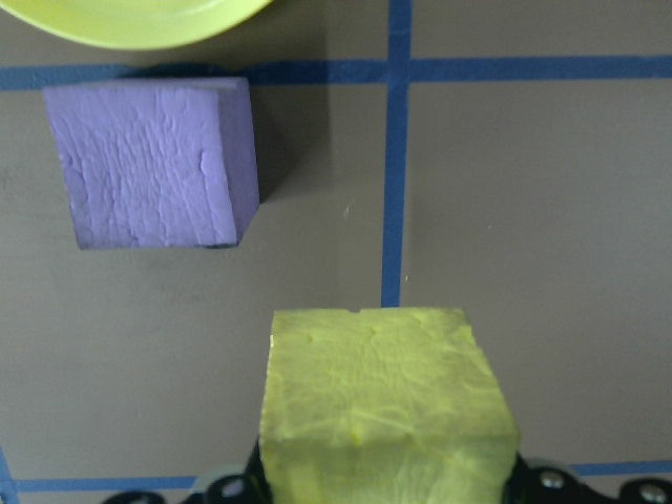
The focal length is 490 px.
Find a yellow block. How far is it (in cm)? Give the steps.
Location: (385, 412)
Opposite edges: (264, 405), (506, 405)
Apparent span = 506 - 264 = 242 px
Real span ≈ 5.9 cm
Depth = focal length · real span / apparent span = 490 · 5.9 / 242 = 11.9 cm
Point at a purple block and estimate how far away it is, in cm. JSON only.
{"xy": [158, 152], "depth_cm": 16.6}
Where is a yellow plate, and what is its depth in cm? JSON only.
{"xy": [103, 23], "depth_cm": 19.6}
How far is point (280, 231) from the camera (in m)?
0.24
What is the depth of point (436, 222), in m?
0.24
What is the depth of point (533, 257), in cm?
24.8
